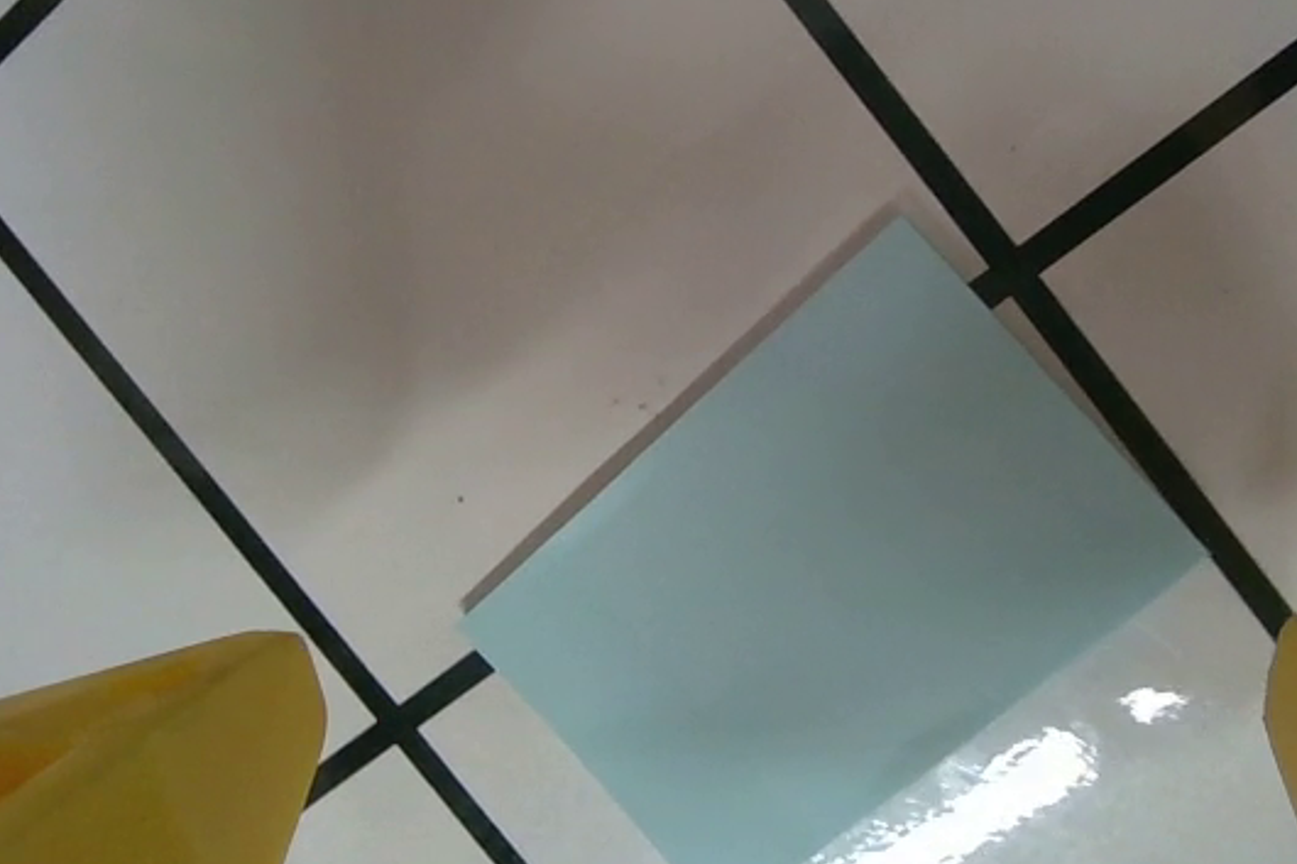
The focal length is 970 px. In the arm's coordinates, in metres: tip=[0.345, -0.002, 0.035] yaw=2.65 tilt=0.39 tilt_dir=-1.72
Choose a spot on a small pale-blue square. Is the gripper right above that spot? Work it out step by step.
Small pale-blue square: pixel (843, 583)
Where the gripper would land: (816, 582)
Gap right in the image ≈ 0.004 m
Gap up in the image ≈ 0.000 m
Image right, in the arm's axes = (cos(yaw), sin(yaw)) = (cos(2.65), sin(2.65)) = (-0.882, 0.472)
Image up, in the arm's axes = (-sin(yaw), cos(yaw)) = (-0.472, -0.882)
Move = gap right * image right + gap up * image up = 0.004 * (-0.882, 0.472) + 0.000 * (-0.472, -0.882) = (-0.004, 0.002) m
Target = tip + move = (0.345, -0.002) + (-0.004, 0.002) = (0.341, 0.000) m
Distance to move = sqrt((-0.004)^2 + 0.002^2) = 0.004 m
Lined up (within 0.02 m)? 0.004 < 0.02, so yes
